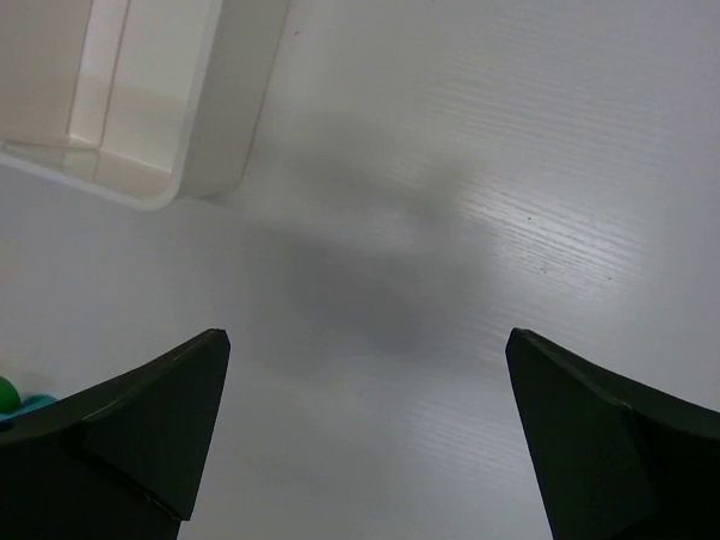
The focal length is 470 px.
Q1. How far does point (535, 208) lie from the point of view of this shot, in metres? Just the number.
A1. 0.253

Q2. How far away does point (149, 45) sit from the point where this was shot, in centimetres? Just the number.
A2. 27.1

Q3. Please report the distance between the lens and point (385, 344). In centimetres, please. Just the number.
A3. 27.5

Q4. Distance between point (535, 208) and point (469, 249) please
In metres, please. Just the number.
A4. 0.041

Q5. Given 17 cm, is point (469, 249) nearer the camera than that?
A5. no

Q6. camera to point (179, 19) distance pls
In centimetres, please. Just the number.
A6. 26.7

